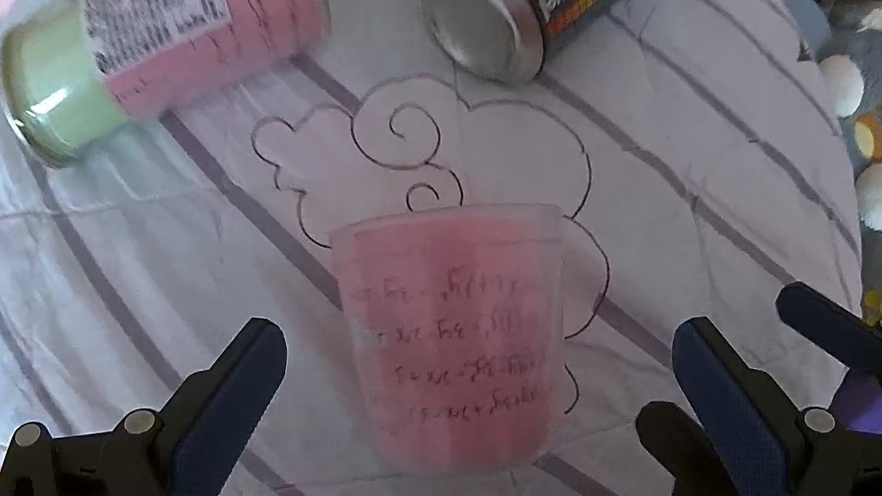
1. Guess how far the translucent pink cup seen at 450,296 is from the lens. Reply in plain English.
It's 0.106 m away.
2. Does the translucent pink cup seen at 450,296 fit in 0.1 m of space side to side? (yes/no)
yes
